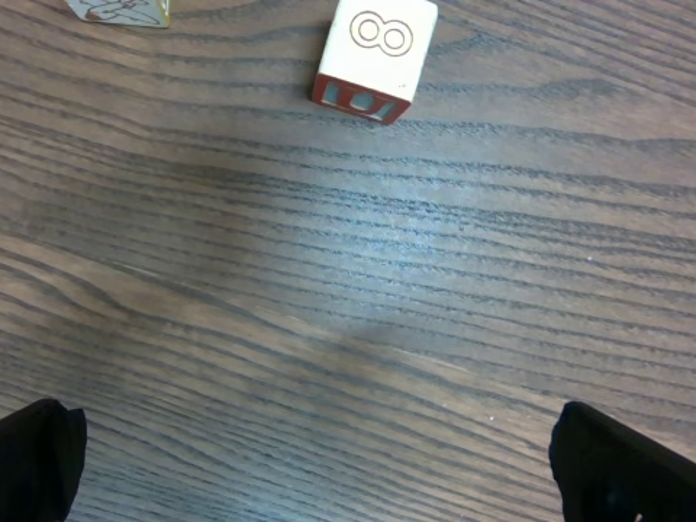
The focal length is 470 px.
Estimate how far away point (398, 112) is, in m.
0.153
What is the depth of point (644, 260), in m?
0.178
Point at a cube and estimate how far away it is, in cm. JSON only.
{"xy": [380, 34], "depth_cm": 13.9}
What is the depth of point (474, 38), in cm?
17.2
